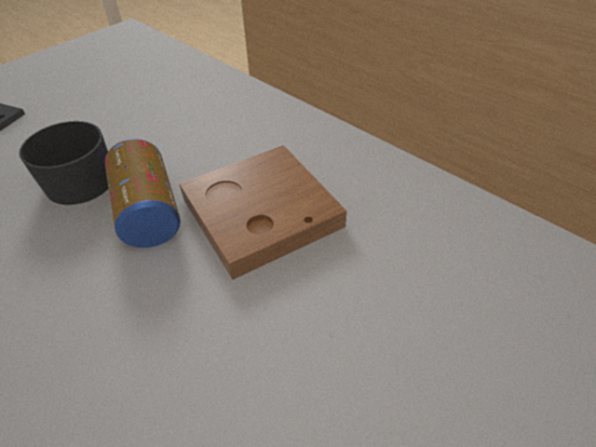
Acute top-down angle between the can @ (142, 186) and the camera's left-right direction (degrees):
69
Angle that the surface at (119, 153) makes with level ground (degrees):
19
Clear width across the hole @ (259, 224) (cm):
2.9
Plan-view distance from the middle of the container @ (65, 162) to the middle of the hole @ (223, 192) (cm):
20.0
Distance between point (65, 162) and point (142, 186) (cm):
19.3
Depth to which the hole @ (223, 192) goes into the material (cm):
0.3
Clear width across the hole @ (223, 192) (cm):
4.2
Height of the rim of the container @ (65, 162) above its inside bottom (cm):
5.3
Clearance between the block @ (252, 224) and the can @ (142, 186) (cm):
1.0
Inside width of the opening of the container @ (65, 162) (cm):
8.7
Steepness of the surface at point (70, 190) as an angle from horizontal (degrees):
86
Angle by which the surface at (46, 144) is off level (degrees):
87
